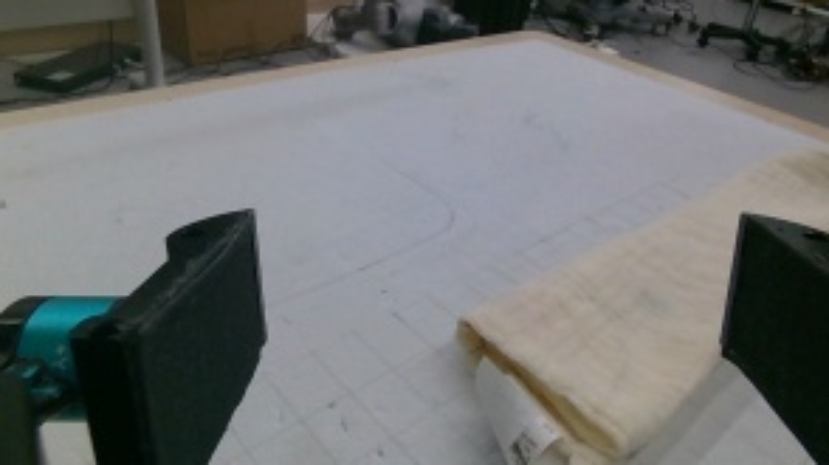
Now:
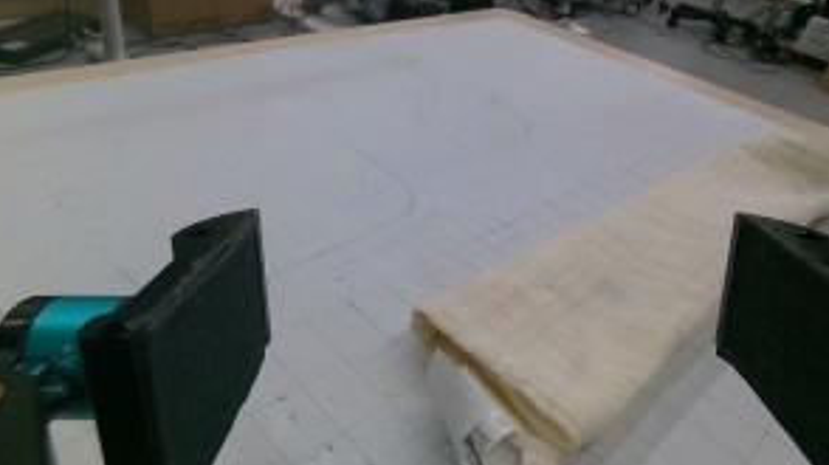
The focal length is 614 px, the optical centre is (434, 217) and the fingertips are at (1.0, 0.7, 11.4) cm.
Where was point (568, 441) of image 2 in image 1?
[615, 448]
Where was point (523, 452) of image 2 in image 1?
[570, 458]
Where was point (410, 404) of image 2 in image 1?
[457, 412]
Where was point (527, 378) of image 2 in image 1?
[572, 386]
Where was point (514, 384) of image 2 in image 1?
[560, 392]
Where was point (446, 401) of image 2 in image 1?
[493, 408]
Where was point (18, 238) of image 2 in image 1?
[80, 253]
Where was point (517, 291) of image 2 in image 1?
[559, 302]
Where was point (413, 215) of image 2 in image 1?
[453, 230]
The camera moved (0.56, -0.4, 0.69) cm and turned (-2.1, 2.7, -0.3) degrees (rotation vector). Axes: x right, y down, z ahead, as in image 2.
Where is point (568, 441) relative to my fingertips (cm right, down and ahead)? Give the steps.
Match in image 1: (615, 448)
Lens distortion: small
Corrected for the turn = (615, 448) rotated by (2.1, -2.7, 0.3) degrees = (581, 421)
Parallax in y = 421 - 441 = -20 px
Pixels from centre = 421 - 217 = 204 px
Depth = (focal length * move down - pixels from centre * move ahead) / parallax = (614 * (-0.4) - 204 * 0.69) / (-20) = (-245.6 - 140.76) / (-20) = -386.36 / (-20) = 19.3 cm
Right of the camera = (x - centre x) * depth / focal length = (568 - 434) * 19.3 / 614 = 4.2 cm
Down from the camera = (y - centre y) * depth / focal length = (441 - 217) * 19.3 / 614 = 7.0 cm
Offset = (right, down, depth) - fingertips = (4.2, 7.0, 19.3) - (1.0, 0.7, 11.4) = (3.2, 6.3, 7.9) cm
If I closed now, would that point be between the fingertips? no
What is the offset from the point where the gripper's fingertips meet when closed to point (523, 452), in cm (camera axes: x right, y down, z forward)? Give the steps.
Match in image 1: (570, 458)
Lens distortion: small
Corrected for the turn = (570, 458) rotated by (2.1, -2.7, 0.3) degrees = (537, 431)
Parallax in y = 431 - 452 = -21 px
Pixels from centre = 431 - 217 = 214 px
Depth = (focal length * move down - pixels from centre * move ahead) / parallax = (614 * (-0.4) - 214 * 0.69) / (-21) = (-245.6 - 147.66) / (-21) = -393.26 / (-21) = 18.7 cm
Right of the camera = (x - centre x) * depth / focal length = (523 - 434) * 18.7 / 614 = 2.7 cm
Down from the camera = (y - centre y) * depth / focal length = (452 - 217) * 18.7 / 614 = 7.2 cm
Offset = (right, down, depth) - fingertips = (2.7, 7.2, 18.7) - (1.0, 0.7, 11.4) = (1.7, 6.5, 7.3) cm
If I closed now, would that point be between the fingertips? no
